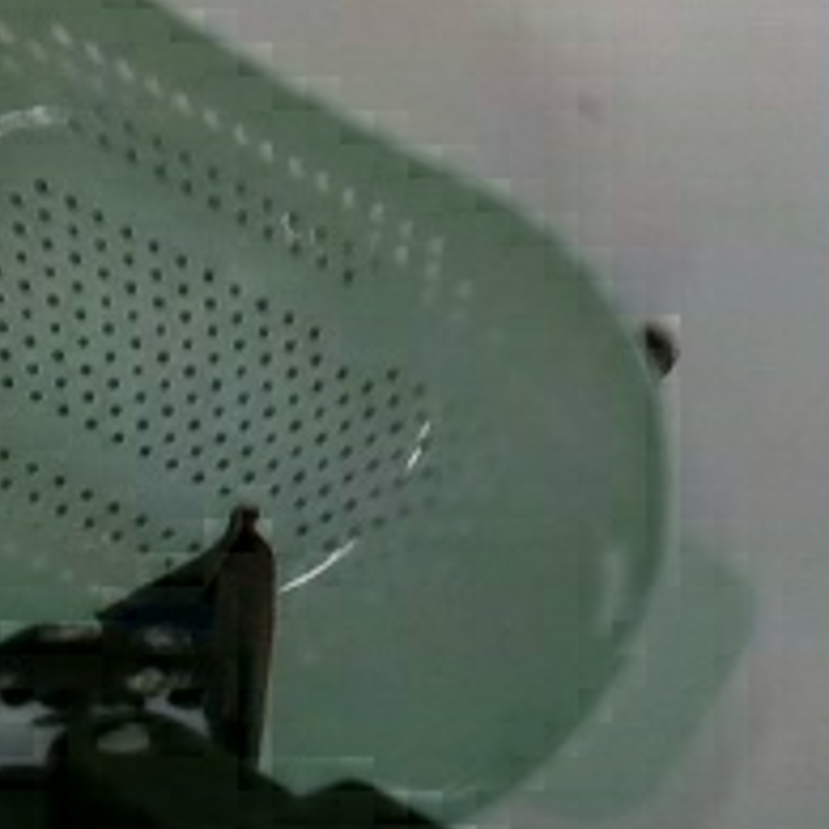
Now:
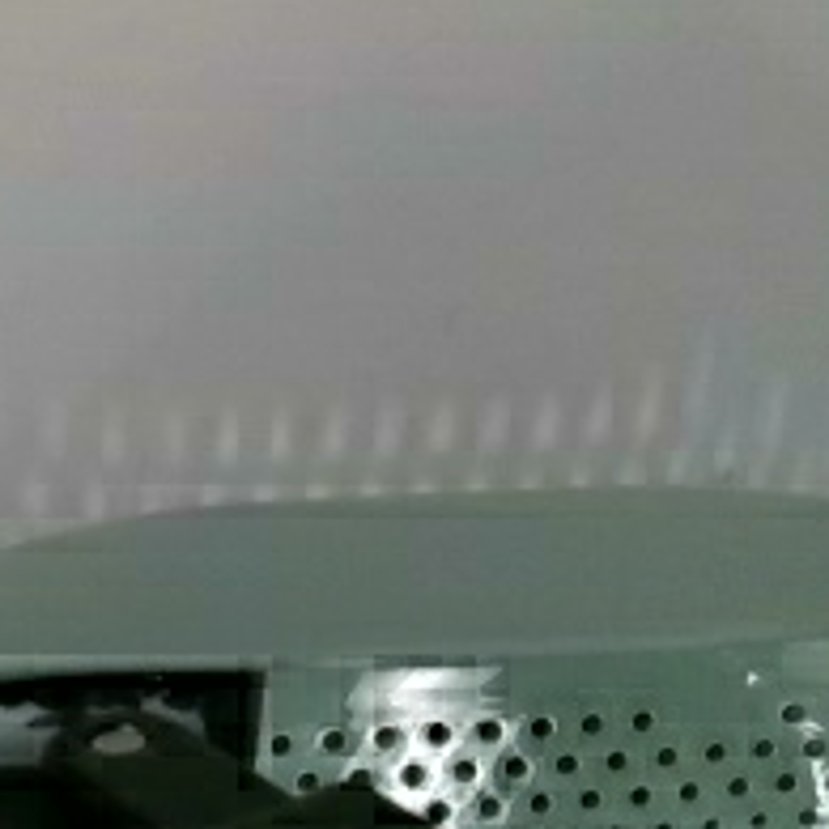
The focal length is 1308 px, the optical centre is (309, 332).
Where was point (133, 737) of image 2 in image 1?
on the gripper
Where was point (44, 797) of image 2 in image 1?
on the gripper
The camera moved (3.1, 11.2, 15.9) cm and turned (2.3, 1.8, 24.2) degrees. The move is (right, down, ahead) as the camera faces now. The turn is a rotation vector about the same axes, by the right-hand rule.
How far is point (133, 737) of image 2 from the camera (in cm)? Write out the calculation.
In image 1: it moves with the camera, so can't triangulate
Depth ≈ 10.3 cm
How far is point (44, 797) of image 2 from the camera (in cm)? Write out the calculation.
In image 1: it moves with the camera, so can't triangulate
Depth ≈ 10.4 cm
